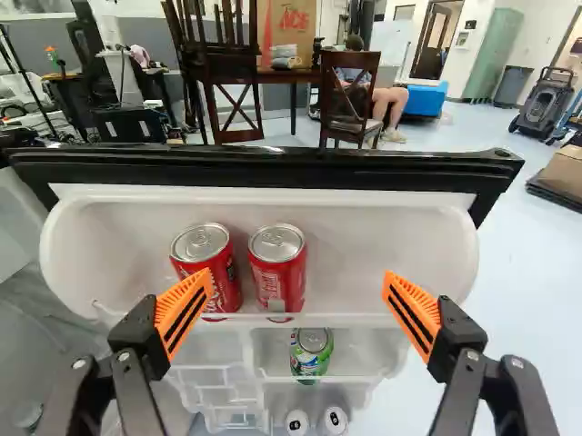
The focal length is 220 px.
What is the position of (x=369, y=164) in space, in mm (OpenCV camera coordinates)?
(60, -54, 190)

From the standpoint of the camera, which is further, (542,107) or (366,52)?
(542,107)

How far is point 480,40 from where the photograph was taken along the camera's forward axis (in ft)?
15.842

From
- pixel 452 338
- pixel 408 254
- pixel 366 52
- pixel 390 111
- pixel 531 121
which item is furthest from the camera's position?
pixel 531 121

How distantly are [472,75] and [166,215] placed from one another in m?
7.638

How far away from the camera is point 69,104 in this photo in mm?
1790

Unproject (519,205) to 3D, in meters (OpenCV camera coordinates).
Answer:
(1.743, -0.167, 1.696)

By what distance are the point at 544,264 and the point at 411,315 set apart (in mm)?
1701

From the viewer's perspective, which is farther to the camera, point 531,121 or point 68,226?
point 531,121

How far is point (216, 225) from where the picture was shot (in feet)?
0.713

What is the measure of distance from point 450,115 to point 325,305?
5.411m

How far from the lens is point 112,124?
117.3cm

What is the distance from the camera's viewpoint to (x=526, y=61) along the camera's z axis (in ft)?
16.534

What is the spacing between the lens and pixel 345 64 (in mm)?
1379

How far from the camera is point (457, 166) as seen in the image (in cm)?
19.1

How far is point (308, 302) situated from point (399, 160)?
0.589 ft

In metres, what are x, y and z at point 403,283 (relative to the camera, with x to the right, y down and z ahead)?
(0.074, 0.042, 0.157)

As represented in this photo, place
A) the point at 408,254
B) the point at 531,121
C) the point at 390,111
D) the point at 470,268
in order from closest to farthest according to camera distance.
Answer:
the point at 470,268 < the point at 408,254 < the point at 390,111 < the point at 531,121

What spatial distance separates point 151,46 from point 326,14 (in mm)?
7128

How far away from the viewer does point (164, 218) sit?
22.1 cm

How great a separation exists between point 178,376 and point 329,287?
0.277 m

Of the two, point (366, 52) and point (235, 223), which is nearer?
point (235, 223)

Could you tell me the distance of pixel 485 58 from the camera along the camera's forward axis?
5.088 meters
